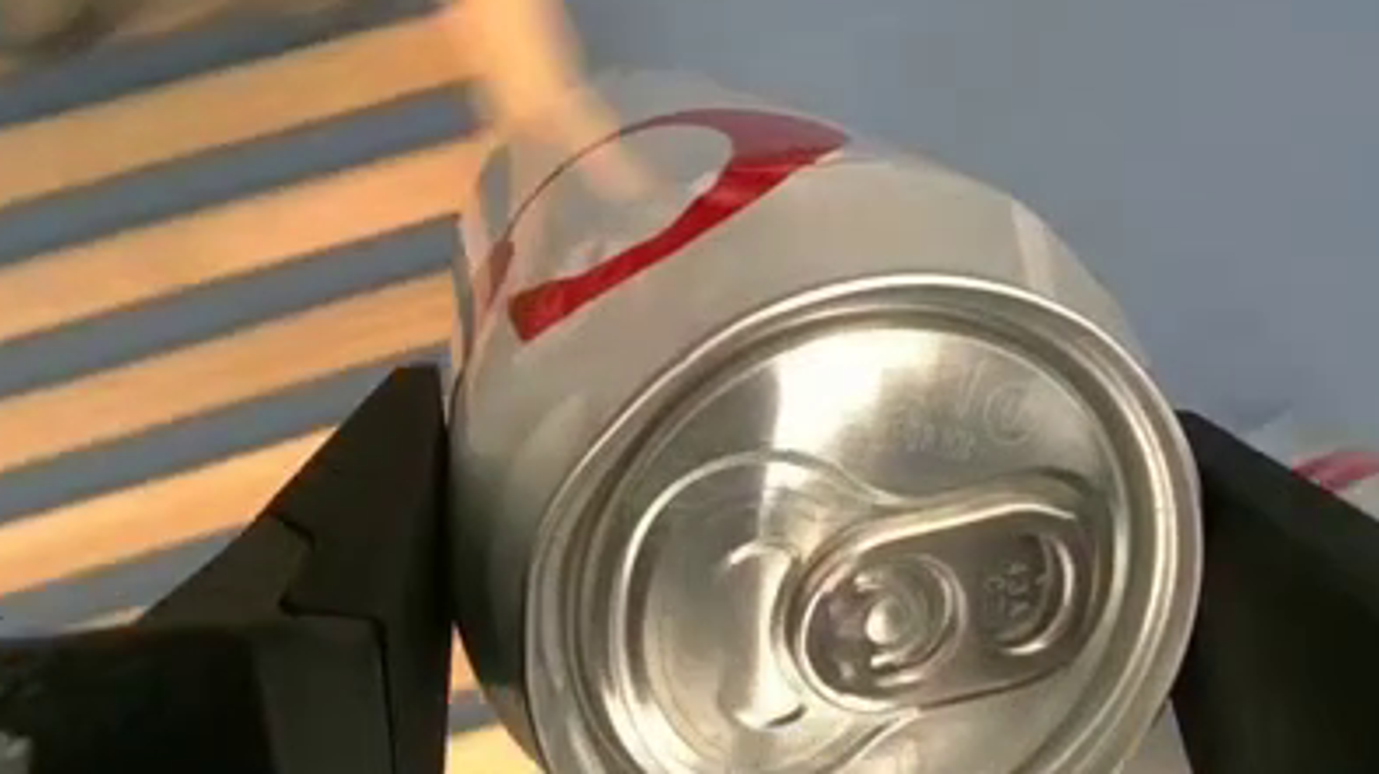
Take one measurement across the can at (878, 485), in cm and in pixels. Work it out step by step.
Physical size ≈ 5.4 cm
Edge pixels: (453, 485), (1195, 485)
Size in the image = 1195 − 453 = 742 px
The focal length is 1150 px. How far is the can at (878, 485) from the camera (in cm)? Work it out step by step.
Depth = focal length × physical size / size in the image = 1150 × 5.4 / 742 = 8.4 cm
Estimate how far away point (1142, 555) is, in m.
0.082
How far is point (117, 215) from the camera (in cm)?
24.4
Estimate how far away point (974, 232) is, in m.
0.079
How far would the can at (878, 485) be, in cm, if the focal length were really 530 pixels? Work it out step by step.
Depth = focal length × physical size / size in the image = 530 × 5.4 / 742 = 3.9 cm
